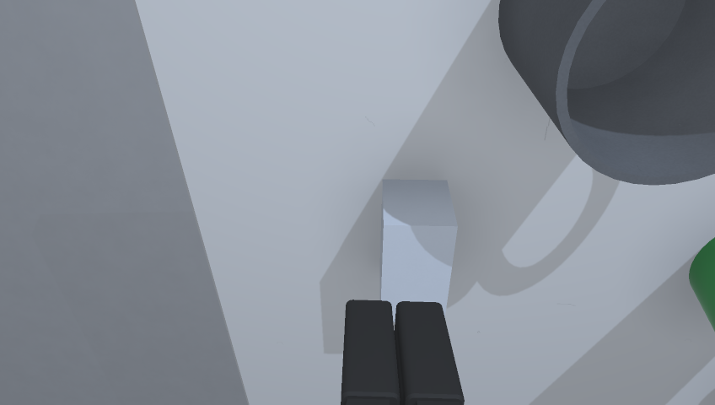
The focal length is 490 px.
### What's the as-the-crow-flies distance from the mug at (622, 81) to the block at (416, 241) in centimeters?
Looks like 11.0 centimeters.

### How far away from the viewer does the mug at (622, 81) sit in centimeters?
Close to 20.7 centimeters.

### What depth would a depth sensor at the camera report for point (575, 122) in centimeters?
The camera is 17.6 centimeters from point (575, 122).

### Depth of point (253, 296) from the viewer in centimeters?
I'd estimate 29.5 centimeters.

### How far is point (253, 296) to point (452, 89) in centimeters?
Close to 16.8 centimeters.

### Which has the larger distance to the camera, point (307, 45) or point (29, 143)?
Point (29, 143).

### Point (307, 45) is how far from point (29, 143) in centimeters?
Somewhere around 113.4 centimeters.

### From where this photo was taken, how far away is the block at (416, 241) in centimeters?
It's roughly 21.9 centimeters from the lens.

